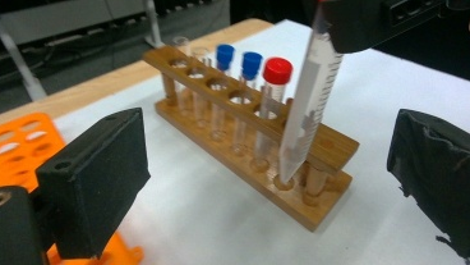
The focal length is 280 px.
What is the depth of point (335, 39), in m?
0.109
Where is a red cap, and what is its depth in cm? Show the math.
Pixel: (277, 69)
Opposite edges: (265, 71), (291, 71)
Span in the image = 291 - 265 = 26 px
Real span: about 1.9 cm
Depth = focal length * real span / span in the image = 280 * 1.9 / 26 = 20.5 cm
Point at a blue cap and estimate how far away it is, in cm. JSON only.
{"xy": [252, 56], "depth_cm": 22.3}
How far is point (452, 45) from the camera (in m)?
0.765
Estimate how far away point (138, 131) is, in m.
0.090
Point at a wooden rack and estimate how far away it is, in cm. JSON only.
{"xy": [305, 197], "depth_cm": 24.0}
